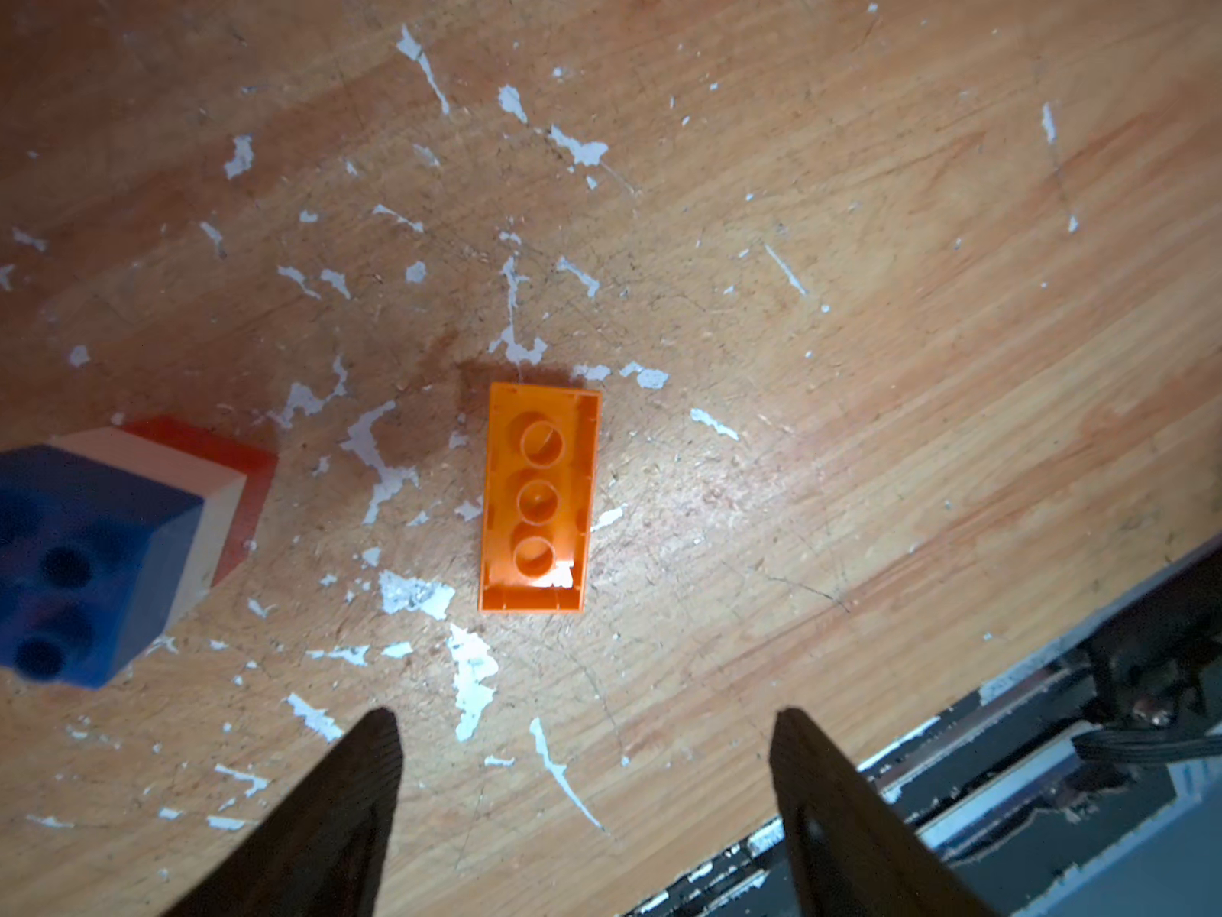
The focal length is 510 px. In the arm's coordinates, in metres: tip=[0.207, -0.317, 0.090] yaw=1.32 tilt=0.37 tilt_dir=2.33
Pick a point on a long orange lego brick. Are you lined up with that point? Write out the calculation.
Long orange lego brick: at (534, 494)
Spot straight below the gripper: (541, 587)
Gap right in the picture ≈ -0.002 m
Gap up in the picture ≈ 0.027 m
Picture right, in the arm's axes = (cos(yaw), sin(yaw)) = (cos(1.32), sin(1.32)) = (0.248, 0.969)
Picture up, in the arm's axes = (-sin(yaw), cos(yaw)) = (-0.969, 0.248)
Move = gap right × picture right + gap up × picture up = -0.002 × (0.248, 0.969) + 0.027 × (-0.969, 0.248) = (-0.027, 0.005) m
Goal = tip + move = (0.207, -0.317) + (-0.027, 0.005) = (0.180, -0.312) m
Distance to move = √((-0.027)² + 0.005²) = 0.027 m
Lined up (within 0.02 m)? 0.027 ≥ 0.02, so no
